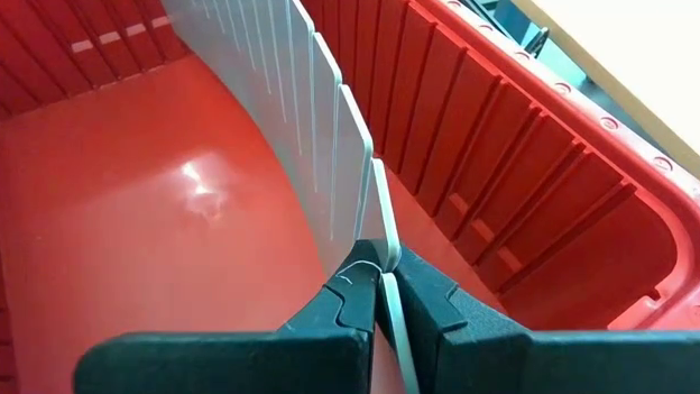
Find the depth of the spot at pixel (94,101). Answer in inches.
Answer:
13.5
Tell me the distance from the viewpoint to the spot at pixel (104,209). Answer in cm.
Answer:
28.9
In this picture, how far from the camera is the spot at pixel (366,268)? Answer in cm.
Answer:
8.4
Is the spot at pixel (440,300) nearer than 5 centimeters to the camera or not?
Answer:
no
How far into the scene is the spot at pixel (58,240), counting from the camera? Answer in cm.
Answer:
27.6
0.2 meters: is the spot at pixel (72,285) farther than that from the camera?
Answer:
yes
